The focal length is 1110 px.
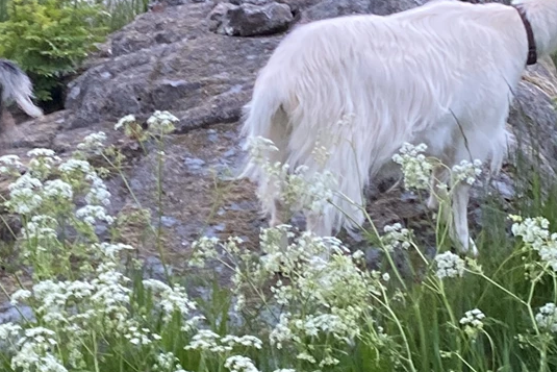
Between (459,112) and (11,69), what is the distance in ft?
7.54

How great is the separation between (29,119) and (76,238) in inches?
128

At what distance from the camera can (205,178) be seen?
565 centimetres

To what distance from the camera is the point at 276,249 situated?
3355 mm

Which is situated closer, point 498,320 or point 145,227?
point 498,320

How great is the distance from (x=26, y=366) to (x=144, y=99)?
3.96 metres

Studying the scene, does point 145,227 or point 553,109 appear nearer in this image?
point 145,227

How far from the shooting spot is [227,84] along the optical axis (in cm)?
658

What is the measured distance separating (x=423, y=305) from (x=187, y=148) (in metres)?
2.51

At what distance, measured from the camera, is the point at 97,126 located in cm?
654

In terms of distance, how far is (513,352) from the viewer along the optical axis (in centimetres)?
344

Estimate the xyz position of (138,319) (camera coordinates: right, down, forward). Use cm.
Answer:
(-40, 38, 317)

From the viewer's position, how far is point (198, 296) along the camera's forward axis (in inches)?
154

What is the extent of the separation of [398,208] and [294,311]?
206cm

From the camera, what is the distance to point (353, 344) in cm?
327

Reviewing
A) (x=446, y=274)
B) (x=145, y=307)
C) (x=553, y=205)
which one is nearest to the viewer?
(x=446, y=274)

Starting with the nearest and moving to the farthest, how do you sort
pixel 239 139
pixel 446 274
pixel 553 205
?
pixel 446 274
pixel 553 205
pixel 239 139

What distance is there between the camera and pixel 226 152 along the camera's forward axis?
19.1 feet

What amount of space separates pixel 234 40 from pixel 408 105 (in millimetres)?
2584

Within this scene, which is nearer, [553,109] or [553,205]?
[553,205]

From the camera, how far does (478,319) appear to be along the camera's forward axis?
327 cm

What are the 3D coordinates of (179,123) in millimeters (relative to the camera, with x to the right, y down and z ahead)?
(-541, -341, 6045)

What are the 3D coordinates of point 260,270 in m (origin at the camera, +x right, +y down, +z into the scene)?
(-0.06, 0.26, 3.47)
